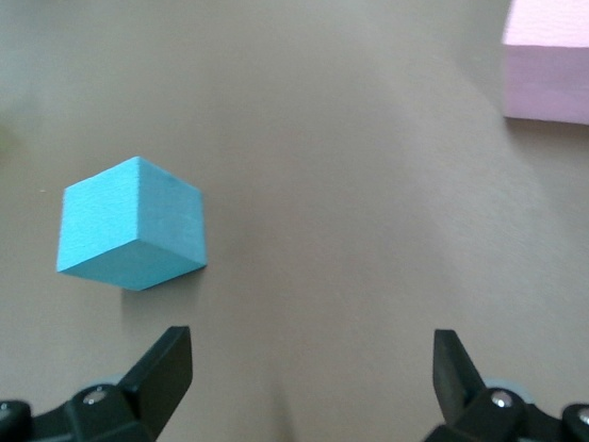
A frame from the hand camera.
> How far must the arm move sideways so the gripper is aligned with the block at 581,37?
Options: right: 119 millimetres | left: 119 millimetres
right: 119 millimetres
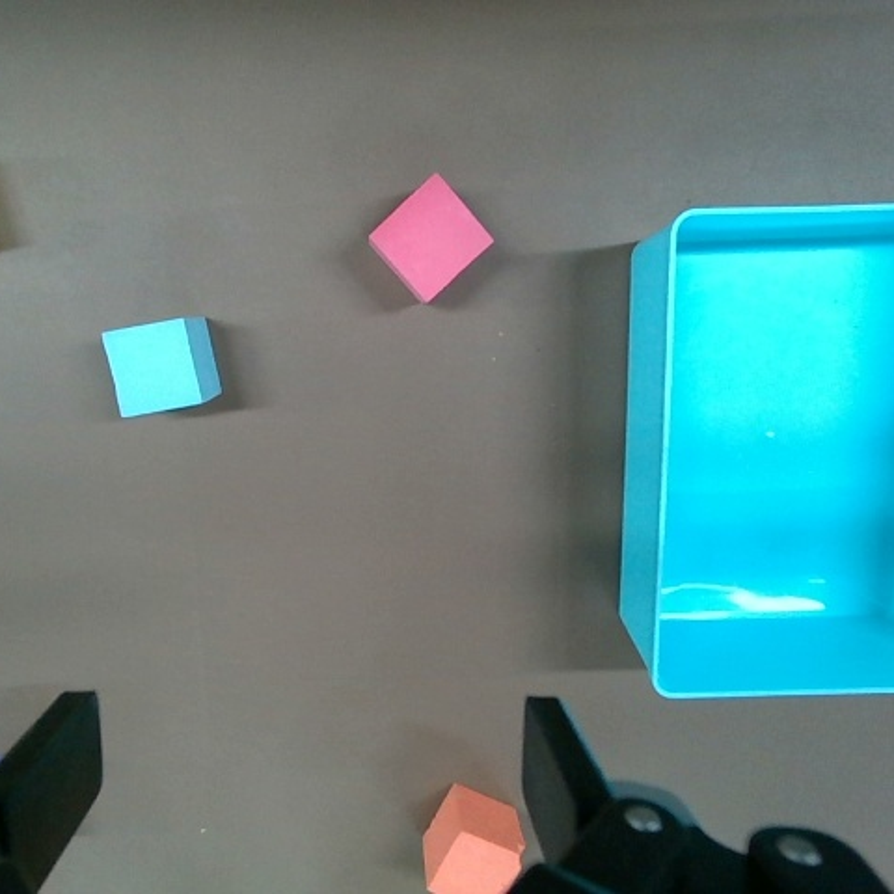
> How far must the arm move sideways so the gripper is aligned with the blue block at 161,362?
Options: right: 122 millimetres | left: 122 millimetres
left: 122 millimetres
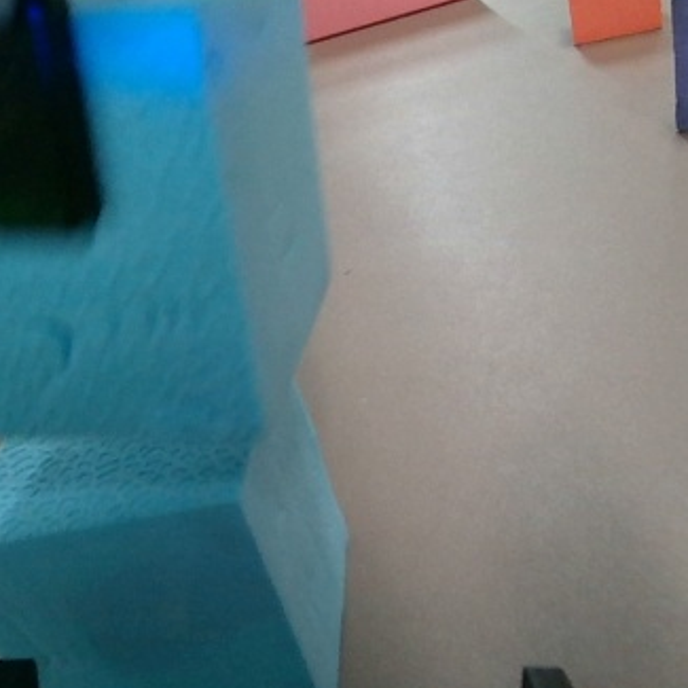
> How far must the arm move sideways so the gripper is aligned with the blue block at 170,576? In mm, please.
Left: 20 millimetres
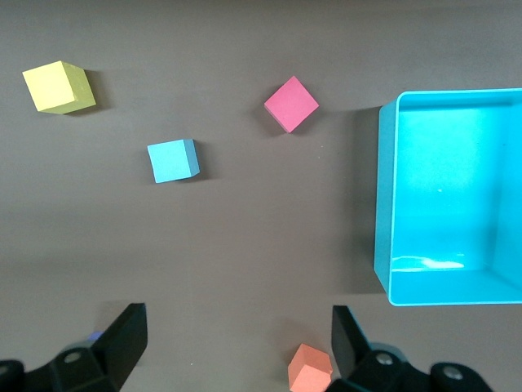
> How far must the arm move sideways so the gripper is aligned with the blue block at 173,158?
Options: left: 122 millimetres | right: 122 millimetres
left: 122 millimetres
